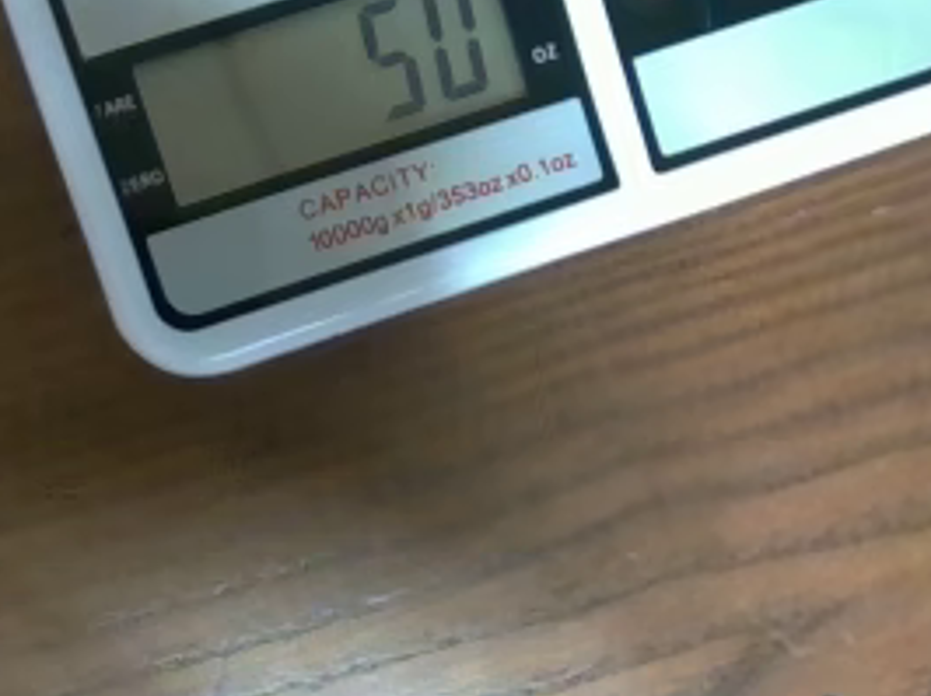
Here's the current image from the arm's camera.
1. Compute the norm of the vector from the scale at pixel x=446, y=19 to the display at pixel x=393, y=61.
0.9 centimeters.
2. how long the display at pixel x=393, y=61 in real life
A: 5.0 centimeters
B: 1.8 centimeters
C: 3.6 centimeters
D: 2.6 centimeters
A
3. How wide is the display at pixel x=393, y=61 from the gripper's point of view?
1.9 centimeters.
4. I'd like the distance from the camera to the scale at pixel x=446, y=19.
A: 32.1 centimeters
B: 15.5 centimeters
B
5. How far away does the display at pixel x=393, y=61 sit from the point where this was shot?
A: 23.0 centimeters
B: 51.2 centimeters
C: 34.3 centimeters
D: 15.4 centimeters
D
